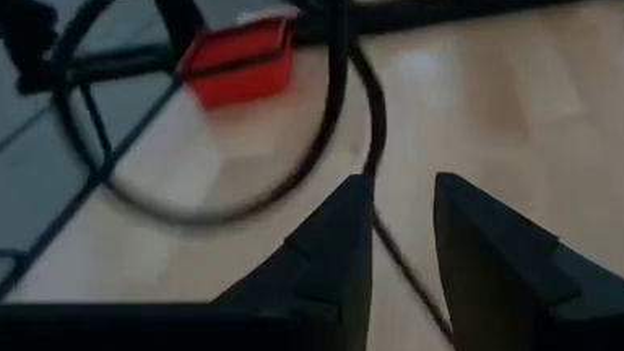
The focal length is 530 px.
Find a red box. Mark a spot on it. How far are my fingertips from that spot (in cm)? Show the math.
Where the fingertips would meet: pixel (405, 196), depth ≈ 10.9 cm
Red box: pixel (236, 64), depth ≈ 52.9 cm
Forward = object depth - fingertip depth = 52.9 - 10.9 = 42.0 cm
Right of the fingertips ≈ -12.8 cm
Down from the fingertips ≈ -6.1 cm
Distance = sqrt(forward^2 + right^2 + down^2) = sqrt(42.0^2 + (-12.8)^2 + (-6.1)^2) = 44.3 cm
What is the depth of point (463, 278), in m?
0.09
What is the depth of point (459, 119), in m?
0.43
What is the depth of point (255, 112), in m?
0.52
